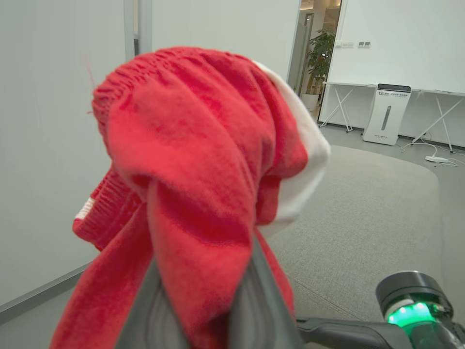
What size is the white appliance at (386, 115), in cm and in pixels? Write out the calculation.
Physical span ≈ 62.8 cm
Edges: (378, 142), (395, 85)
Apparent span = √((395 − 378)² + (142 − 85)²) = 59 px
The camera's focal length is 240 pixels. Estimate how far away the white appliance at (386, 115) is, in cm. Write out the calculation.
Depth = focal length × physical span ÷ apparent span = 240 × 62.8 ÷ 59 = 255.5 cm
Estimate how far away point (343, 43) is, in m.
2.813
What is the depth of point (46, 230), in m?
0.589
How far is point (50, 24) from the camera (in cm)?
47.6
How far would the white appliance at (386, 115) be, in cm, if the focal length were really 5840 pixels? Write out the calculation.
Depth = focal length × physical span ÷ apparent span = 5840 × 62.8 ÷ 59 = 6216.1 cm
